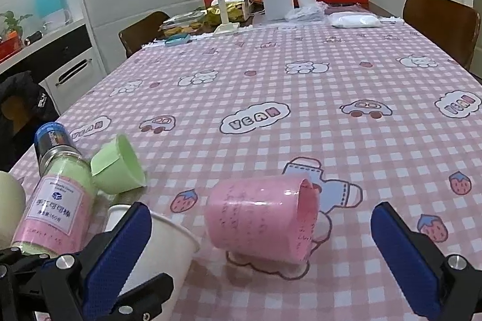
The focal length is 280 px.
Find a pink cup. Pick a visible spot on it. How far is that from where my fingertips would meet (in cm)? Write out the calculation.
Where the fingertips would meet: pixel (263, 204), depth ≈ 12.9 cm
Pink cup: pixel (257, 216), depth ≈ 17.0 cm
Ahead = object depth − fingertip depth = 17.0 − 12.9 = 4.1 cm
Right of the fingertips ≈ -0.3 cm
Down from the fingertips ≈ 2.0 cm
Distance = √(ahead² + right² + down²) = √(4.1² + (-0.3)² + 2.0²) = 4.6 cm
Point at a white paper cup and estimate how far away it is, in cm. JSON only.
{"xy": [170, 248], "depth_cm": 15.9}
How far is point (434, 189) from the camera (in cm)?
21.9
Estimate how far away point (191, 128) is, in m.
0.371
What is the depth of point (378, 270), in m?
0.170
